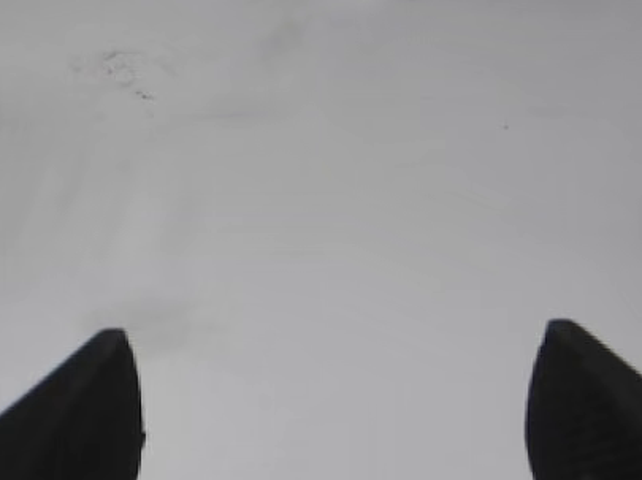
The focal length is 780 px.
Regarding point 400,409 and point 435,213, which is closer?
point 400,409

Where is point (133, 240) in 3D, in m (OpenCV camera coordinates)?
(-0.095, 0.000, 0.401)

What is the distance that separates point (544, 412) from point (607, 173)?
1.165 feet

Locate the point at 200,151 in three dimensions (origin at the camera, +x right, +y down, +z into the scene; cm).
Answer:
(-6.8, -5.0, 44.1)

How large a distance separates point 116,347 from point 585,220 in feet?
1.154

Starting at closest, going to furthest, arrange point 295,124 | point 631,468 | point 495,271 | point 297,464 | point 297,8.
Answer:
point 631,468 < point 297,464 < point 495,271 < point 295,124 < point 297,8

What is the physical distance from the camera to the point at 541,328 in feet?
1.231

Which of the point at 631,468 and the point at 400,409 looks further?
the point at 400,409

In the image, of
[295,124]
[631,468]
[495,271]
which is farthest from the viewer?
[295,124]

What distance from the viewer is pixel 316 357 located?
0.362 metres

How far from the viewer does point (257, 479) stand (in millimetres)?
326

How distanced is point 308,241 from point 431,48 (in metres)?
0.179

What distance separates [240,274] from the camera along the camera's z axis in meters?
0.389

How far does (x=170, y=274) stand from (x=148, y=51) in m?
0.175

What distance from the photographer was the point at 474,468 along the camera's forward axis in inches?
13.05

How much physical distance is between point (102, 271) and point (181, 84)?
0.466 feet

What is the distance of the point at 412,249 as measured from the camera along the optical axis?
402 mm

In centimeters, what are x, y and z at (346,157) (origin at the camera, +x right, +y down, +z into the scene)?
(1.4, -4.7, 44.0)

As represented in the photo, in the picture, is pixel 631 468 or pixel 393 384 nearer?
pixel 631 468

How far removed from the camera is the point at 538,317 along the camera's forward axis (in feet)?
1.242

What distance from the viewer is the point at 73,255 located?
1.293ft

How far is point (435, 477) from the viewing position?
328 mm

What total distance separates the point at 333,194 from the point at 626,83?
21.0cm
